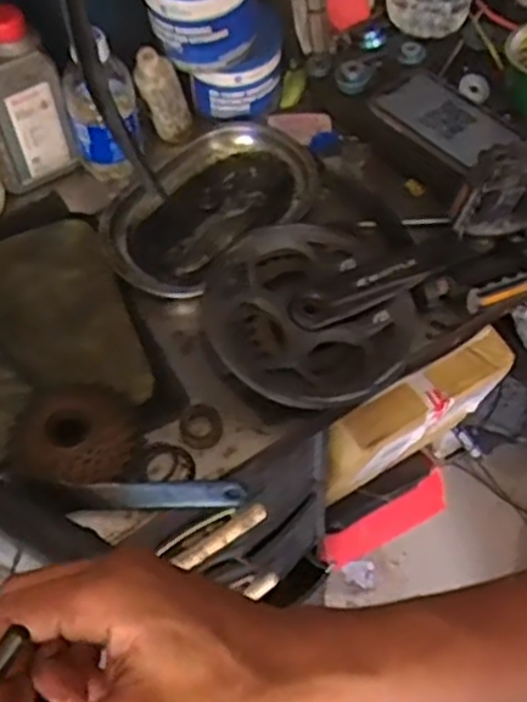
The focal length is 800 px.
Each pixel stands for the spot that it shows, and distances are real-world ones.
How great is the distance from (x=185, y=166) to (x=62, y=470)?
352 mm

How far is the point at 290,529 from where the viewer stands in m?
0.936

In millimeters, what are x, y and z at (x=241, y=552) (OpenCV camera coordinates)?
(-22, 209, 850)

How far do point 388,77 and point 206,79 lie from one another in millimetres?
191

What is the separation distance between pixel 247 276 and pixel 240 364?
0.090m

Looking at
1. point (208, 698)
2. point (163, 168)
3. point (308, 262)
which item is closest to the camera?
point (208, 698)

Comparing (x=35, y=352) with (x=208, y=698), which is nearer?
(x=208, y=698)

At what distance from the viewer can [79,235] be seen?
76.3 cm

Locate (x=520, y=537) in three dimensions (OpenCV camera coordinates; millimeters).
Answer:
(475, 342, 1484)

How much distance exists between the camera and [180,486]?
618 mm

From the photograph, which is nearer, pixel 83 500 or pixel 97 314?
pixel 83 500

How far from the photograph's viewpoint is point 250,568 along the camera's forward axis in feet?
2.970

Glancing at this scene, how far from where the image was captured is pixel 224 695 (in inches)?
12.10

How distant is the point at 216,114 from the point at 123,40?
4.87 inches

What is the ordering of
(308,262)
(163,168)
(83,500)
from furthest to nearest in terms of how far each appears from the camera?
(163,168)
(308,262)
(83,500)

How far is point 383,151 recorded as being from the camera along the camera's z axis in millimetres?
825

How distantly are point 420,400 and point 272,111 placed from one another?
42.9cm

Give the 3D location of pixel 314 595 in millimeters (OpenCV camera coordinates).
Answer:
(68, 316, 1062)

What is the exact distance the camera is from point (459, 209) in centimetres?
66.0

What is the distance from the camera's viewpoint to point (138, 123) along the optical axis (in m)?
0.806

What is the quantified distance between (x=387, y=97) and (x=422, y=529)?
874 millimetres

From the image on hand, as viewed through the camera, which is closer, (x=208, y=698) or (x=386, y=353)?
(x=208, y=698)

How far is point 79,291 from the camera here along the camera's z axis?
2.410 feet
